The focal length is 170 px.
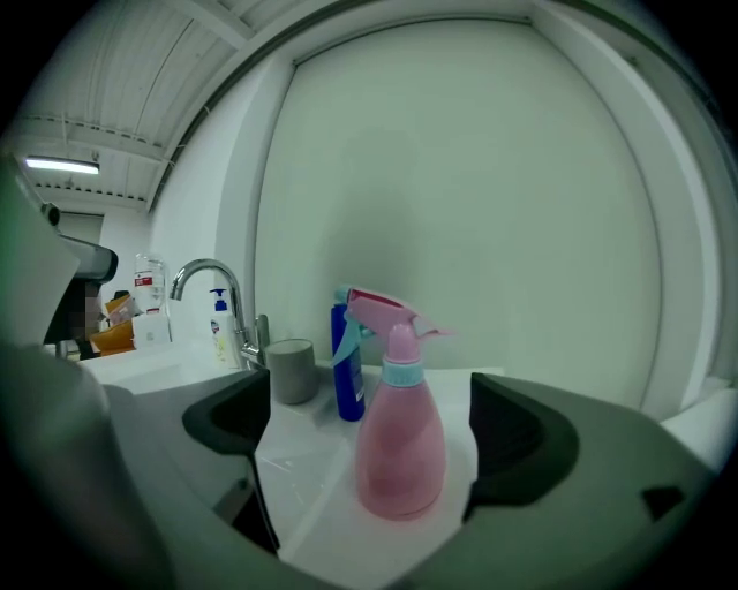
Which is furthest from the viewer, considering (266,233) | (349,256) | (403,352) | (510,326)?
(266,233)

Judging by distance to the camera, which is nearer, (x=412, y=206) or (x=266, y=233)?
(x=412, y=206)

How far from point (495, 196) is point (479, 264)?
0.173 metres

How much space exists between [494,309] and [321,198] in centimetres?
56.5

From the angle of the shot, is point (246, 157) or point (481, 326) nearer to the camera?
point (481, 326)

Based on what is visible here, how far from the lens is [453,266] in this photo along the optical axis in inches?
14.74

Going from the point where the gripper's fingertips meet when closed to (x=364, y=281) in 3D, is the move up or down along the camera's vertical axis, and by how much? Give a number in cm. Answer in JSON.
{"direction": "up", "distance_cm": 8.0}

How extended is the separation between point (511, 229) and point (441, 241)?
0.171 metres

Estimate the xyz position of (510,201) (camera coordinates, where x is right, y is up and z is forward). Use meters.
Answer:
(0.331, 0.215, 0.316)

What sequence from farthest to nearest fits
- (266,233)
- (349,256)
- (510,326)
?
1. (266,233)
2. (349,256)
3. (510,326)

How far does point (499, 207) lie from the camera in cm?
32.7

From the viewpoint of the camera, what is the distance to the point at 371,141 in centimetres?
42.8

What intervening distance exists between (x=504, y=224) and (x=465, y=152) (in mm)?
213

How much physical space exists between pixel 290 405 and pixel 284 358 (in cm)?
8.4

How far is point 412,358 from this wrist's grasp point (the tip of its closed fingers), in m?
0.042

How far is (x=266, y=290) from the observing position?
586 mm

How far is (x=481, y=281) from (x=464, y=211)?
0.555 feet

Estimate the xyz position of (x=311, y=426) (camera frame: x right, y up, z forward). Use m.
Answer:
(-0.085, -0.200, 0.212)

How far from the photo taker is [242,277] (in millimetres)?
565

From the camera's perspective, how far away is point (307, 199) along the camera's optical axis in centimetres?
51.3

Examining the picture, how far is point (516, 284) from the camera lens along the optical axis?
1.065 ft

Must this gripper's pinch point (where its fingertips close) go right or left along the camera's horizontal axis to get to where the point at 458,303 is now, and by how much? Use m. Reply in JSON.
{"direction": "right", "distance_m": 0.210}

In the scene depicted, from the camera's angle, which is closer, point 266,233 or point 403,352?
point 403,352

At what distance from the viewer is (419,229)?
15.67 inches

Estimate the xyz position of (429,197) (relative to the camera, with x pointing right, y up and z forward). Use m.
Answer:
(0.147, 0.232, 0.385)

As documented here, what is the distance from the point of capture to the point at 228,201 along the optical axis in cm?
48.8

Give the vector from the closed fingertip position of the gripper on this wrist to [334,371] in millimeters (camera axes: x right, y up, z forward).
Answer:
(-43, -62, 128)
